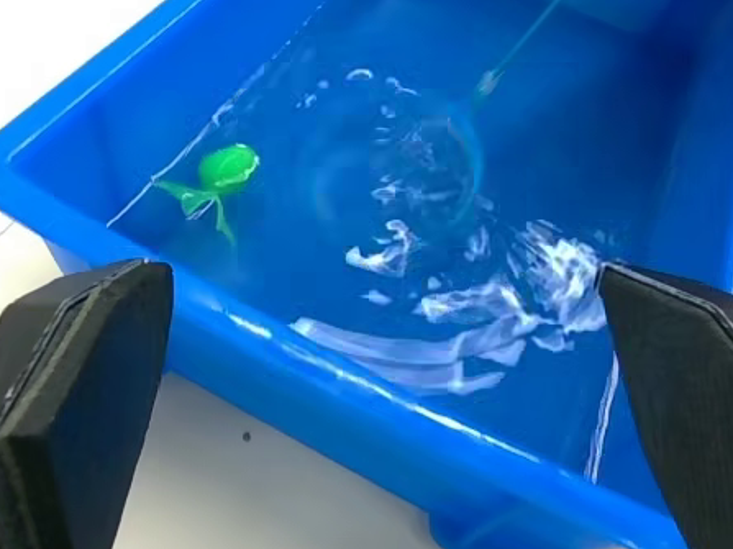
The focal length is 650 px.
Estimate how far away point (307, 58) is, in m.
0.272
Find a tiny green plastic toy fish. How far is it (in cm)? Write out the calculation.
Location: (225, 171)
Edge pixels: (195, 211), (239, 144)
Span in pixels = sqrt((239 - 195)**2 + (211 - 144)**2) = 80 px
Actual span ~ 2.9 cm
Distance = focal length * actual span / span in pixels = 650 * 2.9 / 80 = 23.6 cm
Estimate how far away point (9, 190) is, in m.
0.148
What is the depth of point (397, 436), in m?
0.129
